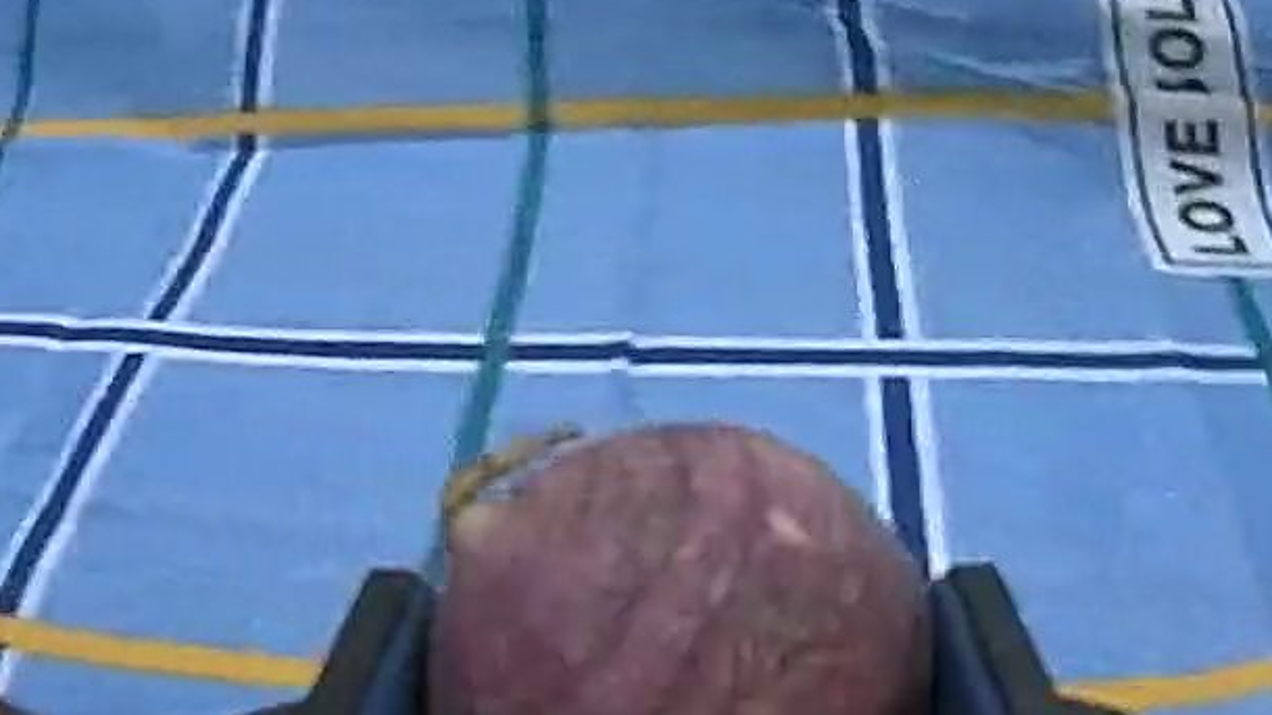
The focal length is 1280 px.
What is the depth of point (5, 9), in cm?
34.1
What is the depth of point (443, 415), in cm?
23.5
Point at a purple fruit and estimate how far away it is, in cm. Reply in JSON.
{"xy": [682, 634], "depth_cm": 9.7}
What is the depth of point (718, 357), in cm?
24.4
